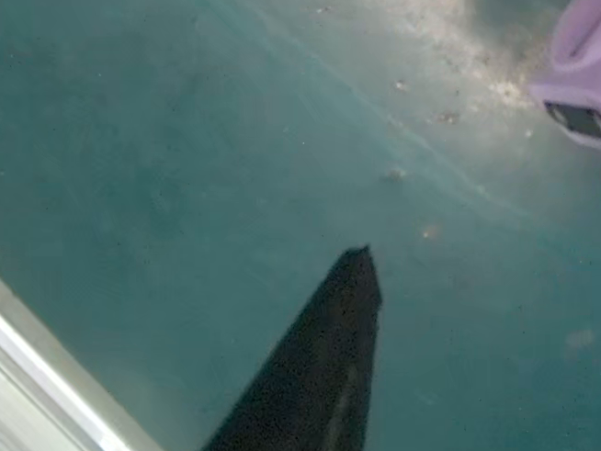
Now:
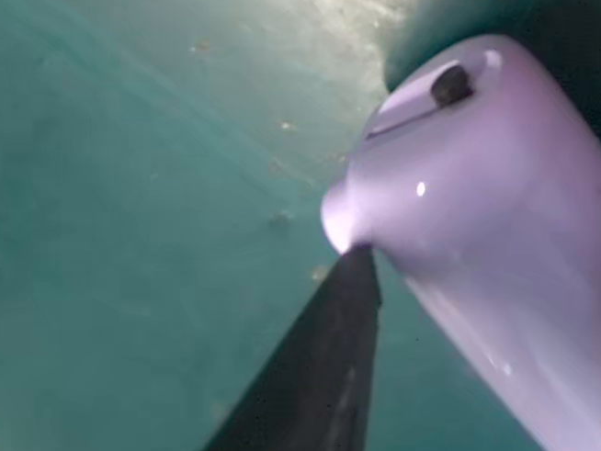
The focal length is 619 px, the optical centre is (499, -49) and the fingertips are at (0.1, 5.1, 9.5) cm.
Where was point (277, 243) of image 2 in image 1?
[391, 199]
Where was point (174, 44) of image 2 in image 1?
[303, 7]
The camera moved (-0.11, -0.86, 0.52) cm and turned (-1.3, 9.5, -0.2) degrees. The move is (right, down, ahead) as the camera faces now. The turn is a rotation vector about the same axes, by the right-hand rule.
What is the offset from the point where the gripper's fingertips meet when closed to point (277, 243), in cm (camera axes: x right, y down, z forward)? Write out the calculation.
Match in image 1: (391, 199)
Lens distortion: small
With the camera's turn undone = (391, 199) rotated by (1.3, -9.5, 0.2) degrees = (282, 193)
Disparity in y = 193 - 243 = -50 px
Pixels from centre = 193 - (-49) = 242 px
Depth = (focal length * move down - pixels from centre * move ahead) / disparity = (619 * (-0.86) - 242 * 0.52) / (-50) = (-532.34 - 125.84) / (-50) = -658.18 / (-50) = 13.2 cm
Right of the camera: about -4.7 cm
Down from the camera: about 5.8 cm
From the fingertips = (right, down, depth) - fingertips = (-4.7, 5.8, 13.2) - (0.1, 5.1, 9.5) = (-4.8, 0.7, 3.7) cm
Would closing now pinch that exact spot? no
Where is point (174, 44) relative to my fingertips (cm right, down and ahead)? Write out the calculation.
Match in image 1: (303, 7)
Lens distortion: small
With the camera's turn undone = (303, 7) rotated by (1.3, -9.5, 0.2) degrees = (183, -5)
Disparity in y = -5 - 44 = -49 px
Pixels from centre = -5 - (-49) = 44 px
Depth = (focal length * move down - pixels from centre * move ahead) / disparity = (619 * (-0.86) - 44 * 0.52) / (-49) = (-532.34 - 22.88) / (-49) = -555.22 / (-49) = 11.3 cm
Right of the camera = (x - centre x) * depth / focal length = (174 - 499) * 11.3 / 619 = -5.9 cm
Down from the camera = (y - centre y) * depth / focal length = (44 - (-49)) * 11.3 / 619 = 1.7 cm
From the fingertips = (right, down, depth) - fingertips = (-5.9, 1.7, 11.3) - (0.1, 5.1, 9.5) = (-6.0, -3.4, 1.8) cm
Would closing now pinch that exact spot? no
